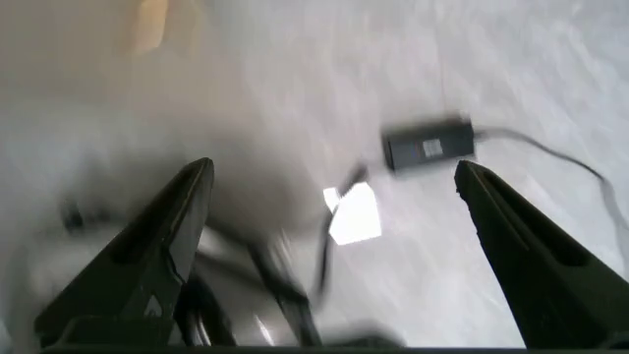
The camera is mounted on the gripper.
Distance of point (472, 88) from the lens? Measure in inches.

About 29.0 inches.

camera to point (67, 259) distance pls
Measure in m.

It's 0.738 metres away.

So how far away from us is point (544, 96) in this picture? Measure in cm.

That's 75.4 centimetres.

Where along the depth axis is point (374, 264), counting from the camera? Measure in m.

I'd say 0.804 metres.

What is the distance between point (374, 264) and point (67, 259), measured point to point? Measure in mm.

Looks like 729 millimetres.

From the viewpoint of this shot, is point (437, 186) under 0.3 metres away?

No

